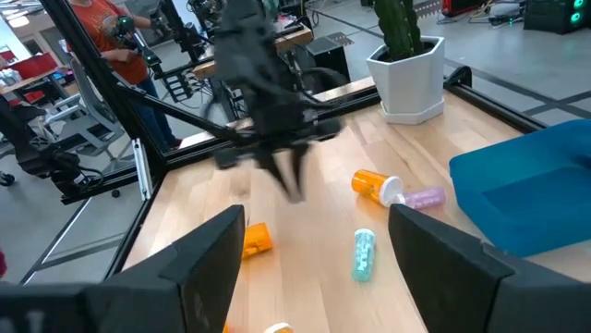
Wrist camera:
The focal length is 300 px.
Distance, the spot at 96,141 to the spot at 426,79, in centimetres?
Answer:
307.0 centimetres
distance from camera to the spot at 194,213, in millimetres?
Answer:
584 millimetres
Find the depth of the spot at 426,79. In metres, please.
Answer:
0.556 metres
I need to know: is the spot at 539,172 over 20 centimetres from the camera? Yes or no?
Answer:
yes
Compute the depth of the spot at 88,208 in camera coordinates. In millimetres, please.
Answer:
2561 millimetres
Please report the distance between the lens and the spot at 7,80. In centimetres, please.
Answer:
355.1 centimetres
